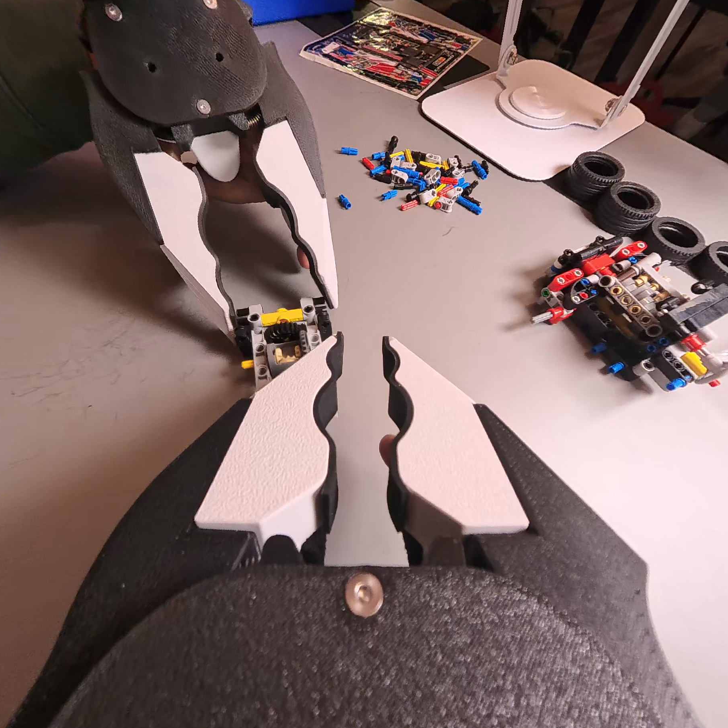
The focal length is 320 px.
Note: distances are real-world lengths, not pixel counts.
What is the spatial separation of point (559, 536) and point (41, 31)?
1.028ft

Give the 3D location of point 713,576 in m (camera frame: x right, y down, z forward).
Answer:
(0.178, 0.108, 0.162)

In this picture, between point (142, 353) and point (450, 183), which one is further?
point (450, 183)

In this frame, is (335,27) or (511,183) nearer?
(511,183)

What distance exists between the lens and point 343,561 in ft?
0.52

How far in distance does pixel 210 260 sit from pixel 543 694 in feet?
0.64

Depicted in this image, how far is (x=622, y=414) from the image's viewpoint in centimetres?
20.1

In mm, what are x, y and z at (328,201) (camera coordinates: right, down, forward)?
(-30, -139, 279)

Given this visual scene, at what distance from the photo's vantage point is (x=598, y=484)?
180 mm

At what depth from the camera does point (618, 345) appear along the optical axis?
0.694 ft

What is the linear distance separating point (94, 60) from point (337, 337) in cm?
15.6

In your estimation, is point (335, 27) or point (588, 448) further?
point (335, 27)

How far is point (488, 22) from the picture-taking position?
155.1 centimetres

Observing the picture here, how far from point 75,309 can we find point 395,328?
0.21 meters

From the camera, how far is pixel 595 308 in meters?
0.22

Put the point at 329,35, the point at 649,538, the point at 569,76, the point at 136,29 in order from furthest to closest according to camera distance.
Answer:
1. the point at 329,35
2. the point at 569,76
3. the point at 649,538
4. the point at 136,29

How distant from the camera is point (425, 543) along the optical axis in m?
0.07

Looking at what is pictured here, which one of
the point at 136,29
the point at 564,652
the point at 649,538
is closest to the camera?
the point at 564,652

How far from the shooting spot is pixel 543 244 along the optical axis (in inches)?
10.55

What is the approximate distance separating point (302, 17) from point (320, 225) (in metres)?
0.47

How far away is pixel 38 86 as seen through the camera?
18.1cm

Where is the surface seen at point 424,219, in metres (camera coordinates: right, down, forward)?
(0.051, -0.122, 0.275)

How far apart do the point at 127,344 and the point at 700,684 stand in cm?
34.5
